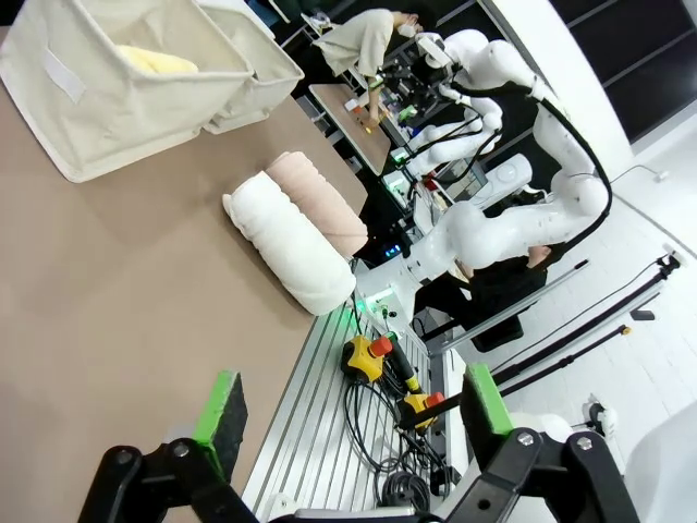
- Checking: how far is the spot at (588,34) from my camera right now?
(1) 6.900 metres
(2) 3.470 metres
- 2
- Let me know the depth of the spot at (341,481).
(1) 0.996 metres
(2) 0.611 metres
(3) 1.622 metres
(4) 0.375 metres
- 2
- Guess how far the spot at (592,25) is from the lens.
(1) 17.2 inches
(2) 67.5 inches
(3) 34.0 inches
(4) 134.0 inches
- 4
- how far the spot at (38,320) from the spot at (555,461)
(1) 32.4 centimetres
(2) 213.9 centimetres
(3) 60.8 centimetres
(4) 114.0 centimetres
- 1
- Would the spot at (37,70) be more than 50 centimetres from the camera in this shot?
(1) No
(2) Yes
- 1
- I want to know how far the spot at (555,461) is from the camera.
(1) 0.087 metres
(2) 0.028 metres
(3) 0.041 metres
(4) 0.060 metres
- 1
